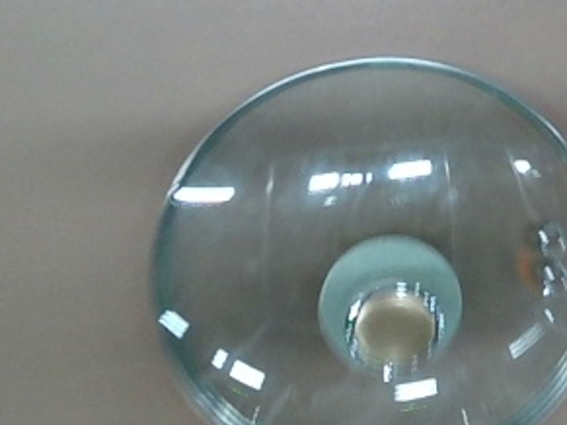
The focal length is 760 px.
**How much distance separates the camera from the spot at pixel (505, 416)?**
approx. 0.427 meters

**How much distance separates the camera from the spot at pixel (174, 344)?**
approx. 0.422 meters

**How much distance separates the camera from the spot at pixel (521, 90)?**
approx. 0.368 meters

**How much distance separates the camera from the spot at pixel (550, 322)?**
approx. 0.407 meters

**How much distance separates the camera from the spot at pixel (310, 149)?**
approx. 0.385 meters

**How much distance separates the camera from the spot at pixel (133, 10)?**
approx. 0.370 meters

